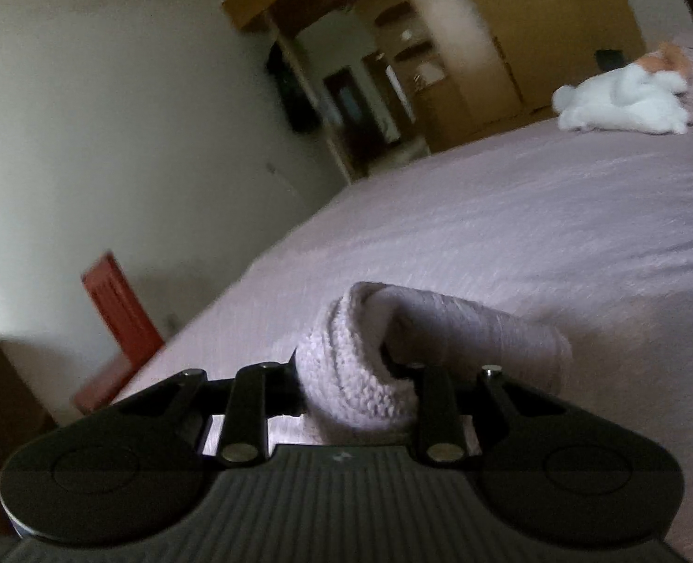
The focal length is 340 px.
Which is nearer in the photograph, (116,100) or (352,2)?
(116,100)

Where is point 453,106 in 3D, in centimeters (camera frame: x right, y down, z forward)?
(88.6, -143.0, 249.5)

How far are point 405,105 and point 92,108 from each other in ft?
8.407

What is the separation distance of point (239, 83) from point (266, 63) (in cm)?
48.1

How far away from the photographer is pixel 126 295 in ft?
3.731

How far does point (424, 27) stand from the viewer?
7.634 feet

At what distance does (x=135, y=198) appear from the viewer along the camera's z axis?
65.37 inches

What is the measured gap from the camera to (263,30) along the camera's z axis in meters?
2.732

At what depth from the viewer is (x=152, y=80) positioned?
1787 mm

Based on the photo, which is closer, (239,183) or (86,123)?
(86,123)

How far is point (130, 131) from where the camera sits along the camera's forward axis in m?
1.652

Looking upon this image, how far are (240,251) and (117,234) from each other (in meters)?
0.854

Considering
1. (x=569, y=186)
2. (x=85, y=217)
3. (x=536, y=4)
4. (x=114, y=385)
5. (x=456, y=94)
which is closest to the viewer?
(x=569, y=186)

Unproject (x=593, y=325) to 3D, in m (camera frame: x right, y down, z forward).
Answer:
(0.239, 0.045, 0.273)

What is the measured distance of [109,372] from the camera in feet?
3.839

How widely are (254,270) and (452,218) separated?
597 mm

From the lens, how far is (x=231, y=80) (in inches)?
93.68

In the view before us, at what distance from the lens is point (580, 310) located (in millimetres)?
297

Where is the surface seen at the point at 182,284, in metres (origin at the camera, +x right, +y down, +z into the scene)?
(-0.942, 0.025, 1.845)

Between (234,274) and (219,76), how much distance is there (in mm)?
1607

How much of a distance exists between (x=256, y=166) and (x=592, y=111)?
228.1cm

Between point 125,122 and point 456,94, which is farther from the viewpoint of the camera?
point 456,94

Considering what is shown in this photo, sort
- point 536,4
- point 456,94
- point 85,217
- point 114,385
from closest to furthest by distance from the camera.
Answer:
point 114,385 → point 85,217 → point 536,4 → point 456,94
